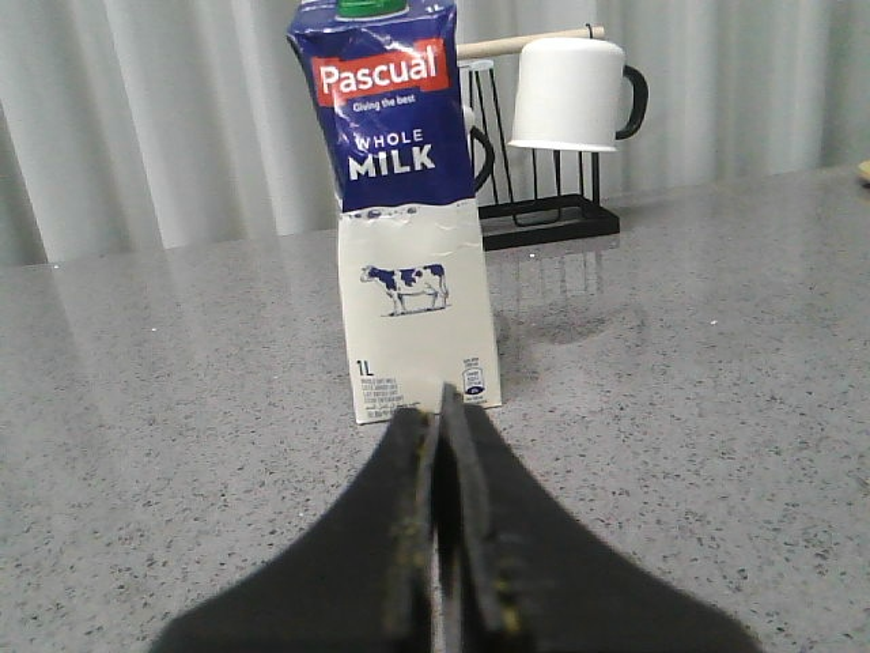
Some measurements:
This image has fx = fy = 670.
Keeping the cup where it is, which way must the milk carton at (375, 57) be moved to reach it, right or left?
right
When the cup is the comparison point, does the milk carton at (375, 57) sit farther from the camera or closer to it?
closer
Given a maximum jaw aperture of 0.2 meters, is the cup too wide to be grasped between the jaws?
No
